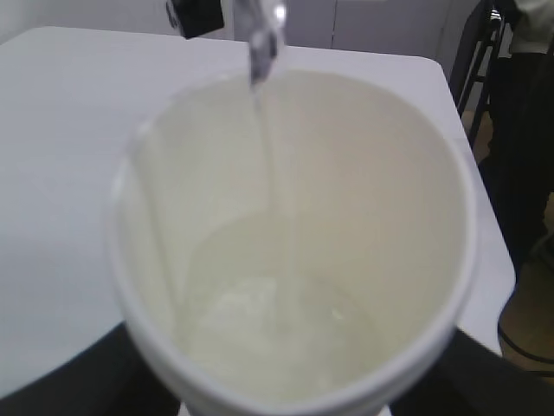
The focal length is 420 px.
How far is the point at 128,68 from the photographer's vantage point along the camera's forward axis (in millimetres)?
527

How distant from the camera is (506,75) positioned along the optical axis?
1009mm

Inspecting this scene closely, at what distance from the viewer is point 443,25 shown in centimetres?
141.4

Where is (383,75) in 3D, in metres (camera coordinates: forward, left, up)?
(0.527, -0.131, 0.145)

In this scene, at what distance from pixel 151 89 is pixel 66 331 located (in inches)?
12.30

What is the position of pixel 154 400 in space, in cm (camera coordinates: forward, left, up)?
(8.1, 2.3, -3.9)

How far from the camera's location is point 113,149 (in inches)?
15.27

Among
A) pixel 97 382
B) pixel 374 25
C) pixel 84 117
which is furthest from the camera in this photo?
pixel 374 25

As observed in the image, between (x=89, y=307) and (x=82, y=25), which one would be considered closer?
(x=89, y=307)

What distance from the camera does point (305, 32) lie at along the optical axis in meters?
1.55

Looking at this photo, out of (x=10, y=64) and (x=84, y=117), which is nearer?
(x=84, y=117)

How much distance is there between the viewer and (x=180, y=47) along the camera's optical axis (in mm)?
587

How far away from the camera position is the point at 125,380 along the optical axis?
0.07 m

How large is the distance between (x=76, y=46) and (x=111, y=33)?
0.06m

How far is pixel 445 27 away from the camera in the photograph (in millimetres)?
1416

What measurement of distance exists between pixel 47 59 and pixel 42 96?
107 mm

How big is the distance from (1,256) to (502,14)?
0.98 meters
